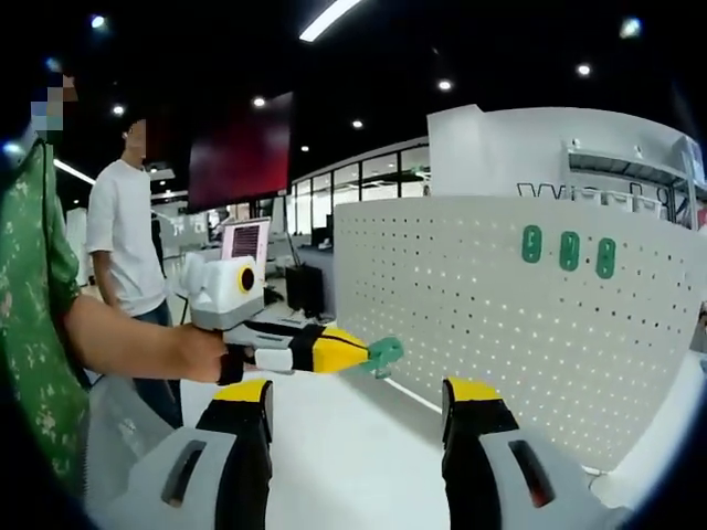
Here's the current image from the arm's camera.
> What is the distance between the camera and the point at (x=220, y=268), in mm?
188 millimeters.
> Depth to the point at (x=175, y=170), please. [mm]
3704 millimeters.
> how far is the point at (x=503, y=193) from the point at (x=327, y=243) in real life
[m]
2.22 meters.
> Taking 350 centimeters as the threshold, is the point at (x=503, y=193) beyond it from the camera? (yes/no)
No.
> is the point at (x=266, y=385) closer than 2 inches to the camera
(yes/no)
No.
